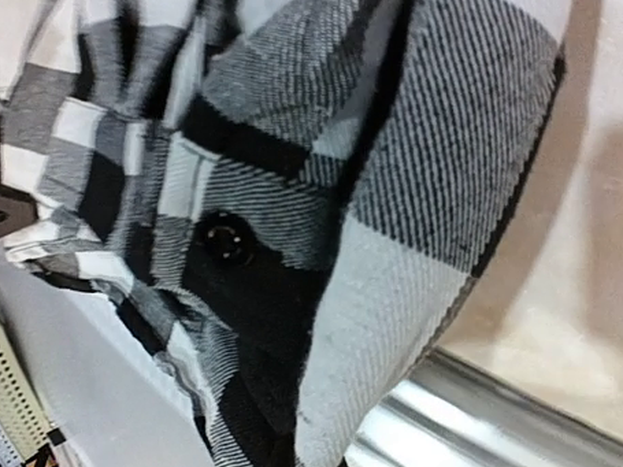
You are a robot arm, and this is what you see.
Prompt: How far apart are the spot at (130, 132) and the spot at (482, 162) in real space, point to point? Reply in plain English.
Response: Best guess: 13.3 cm.

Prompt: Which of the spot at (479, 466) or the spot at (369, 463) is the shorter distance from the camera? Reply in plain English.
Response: The spot at (479, 466) is closer to the camera.

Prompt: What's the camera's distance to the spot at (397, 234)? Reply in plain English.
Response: 7.6 cm, roughly.

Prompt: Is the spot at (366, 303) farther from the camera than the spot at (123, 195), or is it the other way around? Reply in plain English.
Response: Farther: the spot at (123, 195)

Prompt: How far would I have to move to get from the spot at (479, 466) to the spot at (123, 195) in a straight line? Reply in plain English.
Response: Best guess: 15.9 cm.

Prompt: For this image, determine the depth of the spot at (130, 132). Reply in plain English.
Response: Estimated at 15.9 cm.

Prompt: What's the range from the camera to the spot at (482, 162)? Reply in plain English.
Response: Roughly 6.7 cm from the viewpoint.

